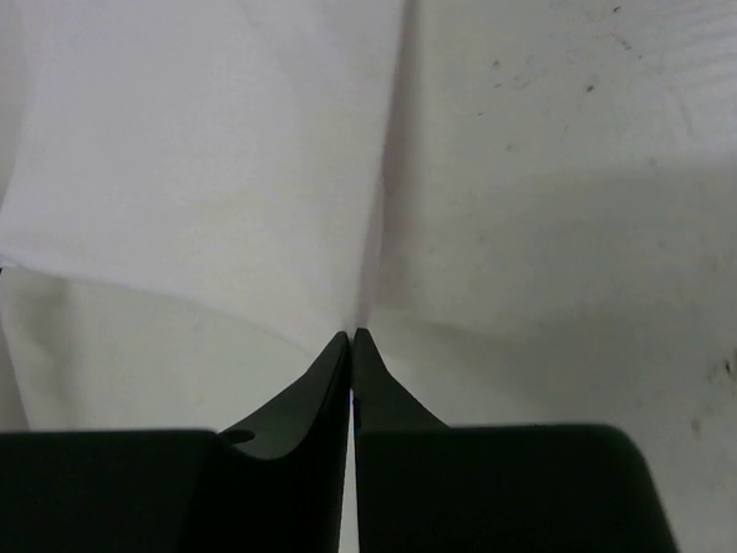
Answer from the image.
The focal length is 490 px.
I'm trying to figure out if point <392, 97> or point <532, 197> is closer to the camera. Which?
(A) point <532, 197> (B) point <392, 97>
Answer: (A)
Given point <552, 9> and point <537, 508>, return the one closer to the camera.
(A) point <537, 508> (B) point <552, 9>
Answer: (A)
Distance of point <614, 161> from the lens?
(A) 12.2 cm (B) 21.8 cm
Answer: (A)
Give me the depth of point <618, 113>.
(A) 11.9 cm (B) 5.4 cm (C) 26.1 cm (D) 57.2 cm
Answer: (A)
Let me know the depth of point <575, 82>.
(A) 17.3 cm (B) 8.8 cm (C) 12.4 cm
Answer: (C)
What is the Euclidean distance between point <614, 161> and point <552, 9>?
(A) 31.9 cm (B) 8.2 cm (C) 16.2 cm (D) 4.2 cm
Answer: (D)
